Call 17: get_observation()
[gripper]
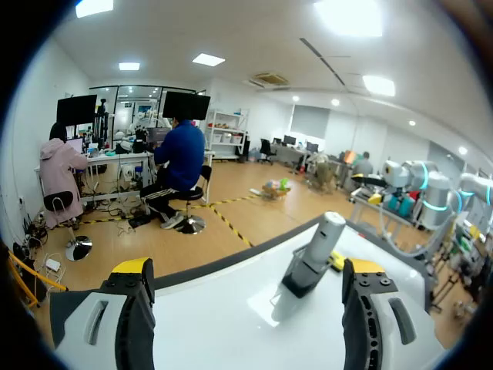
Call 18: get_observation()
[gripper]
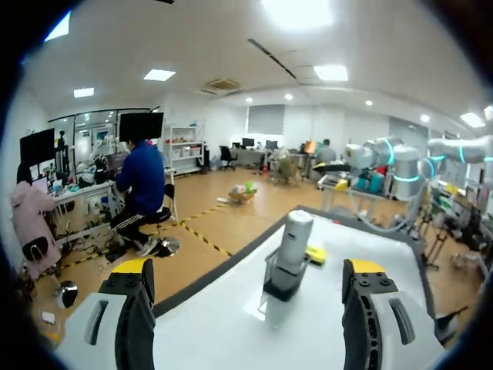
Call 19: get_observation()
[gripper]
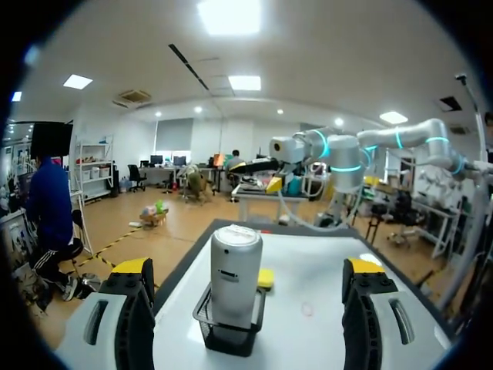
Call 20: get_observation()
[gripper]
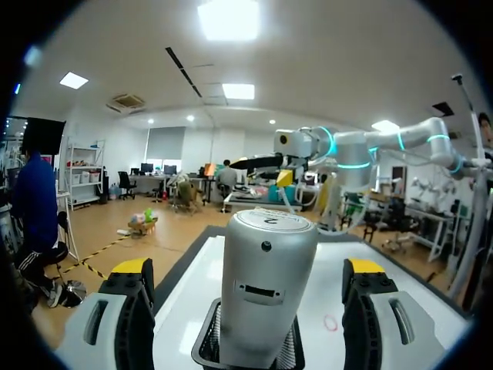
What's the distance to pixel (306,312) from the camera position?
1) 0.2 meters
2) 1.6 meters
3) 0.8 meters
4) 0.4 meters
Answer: 1
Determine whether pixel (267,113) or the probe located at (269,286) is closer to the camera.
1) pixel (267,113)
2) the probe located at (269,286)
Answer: 2
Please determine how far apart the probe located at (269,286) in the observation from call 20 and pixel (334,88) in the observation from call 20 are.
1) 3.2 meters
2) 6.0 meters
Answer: 1
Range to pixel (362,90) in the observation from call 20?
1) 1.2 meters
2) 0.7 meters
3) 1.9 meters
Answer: 3
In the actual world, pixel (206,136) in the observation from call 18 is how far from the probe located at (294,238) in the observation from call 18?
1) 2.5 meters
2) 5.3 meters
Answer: 2
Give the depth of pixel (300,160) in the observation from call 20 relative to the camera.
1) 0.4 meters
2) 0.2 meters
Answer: 1
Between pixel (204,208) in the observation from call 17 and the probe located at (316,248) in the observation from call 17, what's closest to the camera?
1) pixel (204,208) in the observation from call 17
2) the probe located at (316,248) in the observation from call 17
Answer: 2
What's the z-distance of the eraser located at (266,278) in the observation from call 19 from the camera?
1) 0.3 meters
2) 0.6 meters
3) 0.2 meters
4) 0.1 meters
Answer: 1
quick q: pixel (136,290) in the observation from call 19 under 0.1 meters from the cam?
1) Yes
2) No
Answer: 1
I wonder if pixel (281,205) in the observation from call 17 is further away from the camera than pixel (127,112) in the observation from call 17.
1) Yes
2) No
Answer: 2
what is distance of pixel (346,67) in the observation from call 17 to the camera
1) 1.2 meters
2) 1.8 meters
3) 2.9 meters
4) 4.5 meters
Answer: 2
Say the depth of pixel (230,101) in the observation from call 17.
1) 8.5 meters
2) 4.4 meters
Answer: 2
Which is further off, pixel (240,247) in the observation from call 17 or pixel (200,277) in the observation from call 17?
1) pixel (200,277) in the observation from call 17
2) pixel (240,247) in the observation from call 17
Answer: 2
